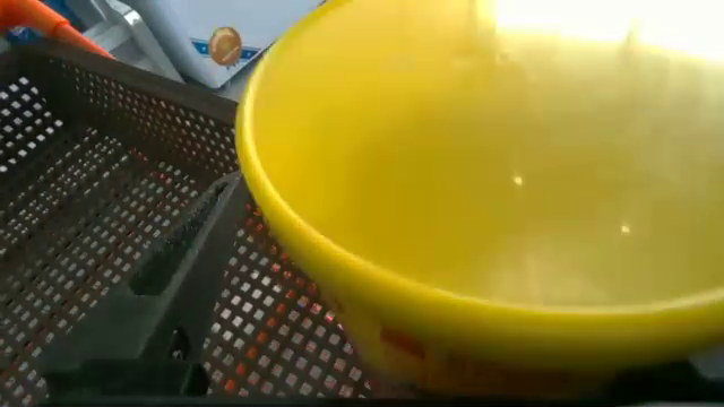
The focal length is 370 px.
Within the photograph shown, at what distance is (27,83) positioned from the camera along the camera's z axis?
14.23 inches

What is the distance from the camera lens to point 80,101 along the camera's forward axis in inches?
13.70

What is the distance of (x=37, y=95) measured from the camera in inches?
14.56

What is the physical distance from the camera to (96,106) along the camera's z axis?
339 mm

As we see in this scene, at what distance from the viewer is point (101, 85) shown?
12.39 inches

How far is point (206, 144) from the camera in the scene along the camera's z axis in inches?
11.14

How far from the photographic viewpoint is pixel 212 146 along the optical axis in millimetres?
280

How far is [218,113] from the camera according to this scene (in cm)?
26.3

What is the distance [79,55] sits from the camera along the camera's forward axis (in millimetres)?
325
